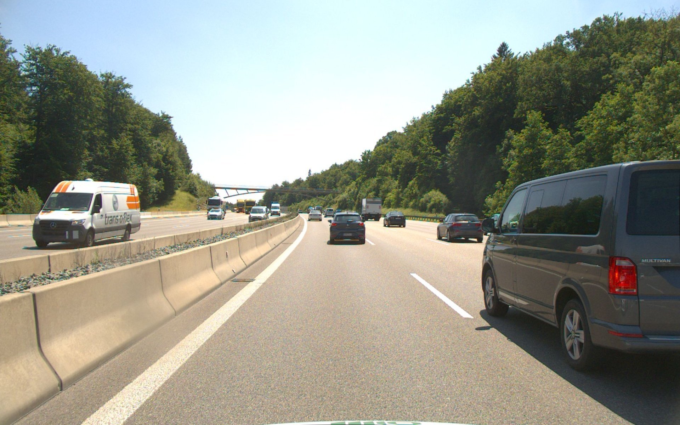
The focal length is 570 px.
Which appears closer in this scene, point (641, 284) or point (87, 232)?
point (641, 284)

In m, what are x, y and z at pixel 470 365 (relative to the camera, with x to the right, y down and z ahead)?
(1.26, 1.50, 5.76)

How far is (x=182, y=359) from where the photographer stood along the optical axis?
591 cm

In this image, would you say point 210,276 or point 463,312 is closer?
point 463,312

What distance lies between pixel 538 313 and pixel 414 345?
1.51m

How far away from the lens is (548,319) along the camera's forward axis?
6449 mm

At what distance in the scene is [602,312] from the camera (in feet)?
17.1

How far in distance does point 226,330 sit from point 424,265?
32.2ft

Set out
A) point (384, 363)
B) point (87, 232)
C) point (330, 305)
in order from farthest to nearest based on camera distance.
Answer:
point (87, 232) → point (330, 305) → point (384, 363)

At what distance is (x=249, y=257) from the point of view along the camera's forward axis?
1645 cm

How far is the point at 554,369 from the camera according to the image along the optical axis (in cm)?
561

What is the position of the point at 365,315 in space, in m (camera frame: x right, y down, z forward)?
(0.30, 1.51, 8.54)

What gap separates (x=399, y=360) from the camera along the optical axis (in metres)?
5.94

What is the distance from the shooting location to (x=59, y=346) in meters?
5.12

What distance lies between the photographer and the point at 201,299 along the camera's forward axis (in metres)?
9.92

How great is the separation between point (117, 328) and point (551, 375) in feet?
15.0

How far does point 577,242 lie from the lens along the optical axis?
5.66 meters

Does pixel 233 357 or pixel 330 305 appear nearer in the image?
pixel 233 357

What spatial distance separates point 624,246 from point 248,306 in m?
6.11

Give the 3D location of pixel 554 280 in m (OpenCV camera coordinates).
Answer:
(2.28, 0.74, 6.25)

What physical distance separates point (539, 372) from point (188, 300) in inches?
221

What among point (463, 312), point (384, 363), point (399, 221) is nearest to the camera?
point (384, 363)

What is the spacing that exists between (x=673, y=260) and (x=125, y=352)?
17.4 feet
